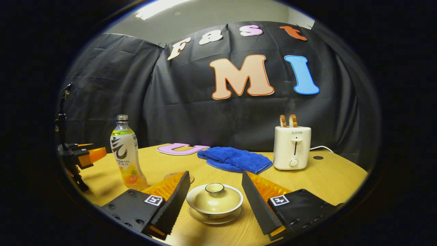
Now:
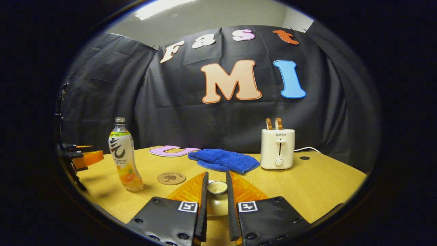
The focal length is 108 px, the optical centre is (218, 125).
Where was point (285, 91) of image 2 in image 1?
[298, 87]
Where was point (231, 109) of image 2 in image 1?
[242, 106]
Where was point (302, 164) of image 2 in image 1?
[315, 164]
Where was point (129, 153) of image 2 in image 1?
[132, 153]
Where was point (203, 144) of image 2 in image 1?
[213, 141]
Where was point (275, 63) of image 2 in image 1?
[286, 58]
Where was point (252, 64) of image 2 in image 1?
[262, 59]
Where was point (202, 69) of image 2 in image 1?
[211, 64]
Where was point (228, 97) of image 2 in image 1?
[239, 93]
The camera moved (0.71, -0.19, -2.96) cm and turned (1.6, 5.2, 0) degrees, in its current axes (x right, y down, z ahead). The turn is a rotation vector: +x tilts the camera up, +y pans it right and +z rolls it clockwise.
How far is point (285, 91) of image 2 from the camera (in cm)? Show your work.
In image 1: (298, 87)
Lens distortion: too large to triangulate
Depth by eye ≈ 56.3 cm
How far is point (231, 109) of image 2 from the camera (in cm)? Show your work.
In image 1: (242, 106)
Lens distortion: small
Without the rotation = (242, 106) rotated by (-1.6, -5.2, 0) degrees = (232, 109)
Disparity in x = 232 - 231 = 1 px, too small to triangulate
Depth by eye ≈ 69.9 cm
